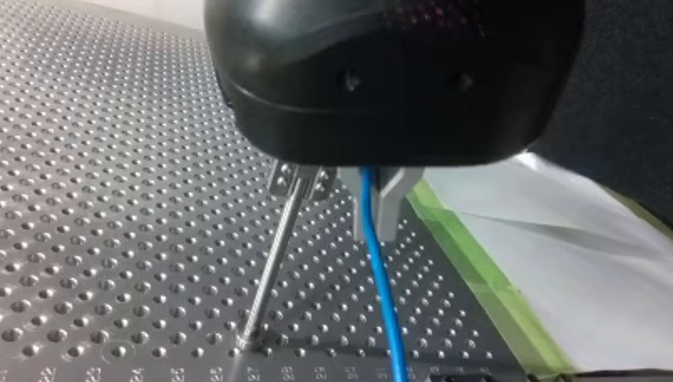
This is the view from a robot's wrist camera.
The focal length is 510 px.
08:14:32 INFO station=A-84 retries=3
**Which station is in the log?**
The station in the log is A-84.

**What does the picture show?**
It shows a close view of a perforated metal surface with a thin metal post, a blue cable and a black device overhead.

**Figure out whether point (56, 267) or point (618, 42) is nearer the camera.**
Point (56, 267).

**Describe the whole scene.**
A metal surface covered in rows of small holes fills much of the view, with a thin metal post standing on it. A black rounded device hangs over the top, and a blue cable runs down from beneath it. To the right are green strips beside a pale sheet, with a dark area beyond.

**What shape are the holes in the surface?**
The holes are round.

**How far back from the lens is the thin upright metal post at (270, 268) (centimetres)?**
Around 27 cm.

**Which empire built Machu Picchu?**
The Inca Empire

